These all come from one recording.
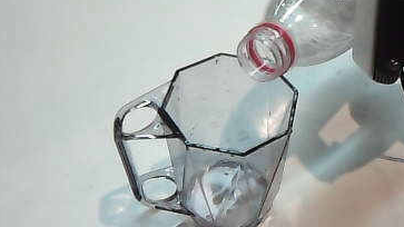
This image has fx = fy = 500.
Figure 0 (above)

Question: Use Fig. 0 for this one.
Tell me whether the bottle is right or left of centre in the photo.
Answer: Right

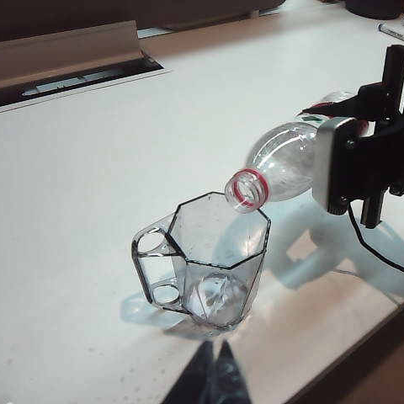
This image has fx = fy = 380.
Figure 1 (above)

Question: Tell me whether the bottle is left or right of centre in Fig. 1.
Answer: Right

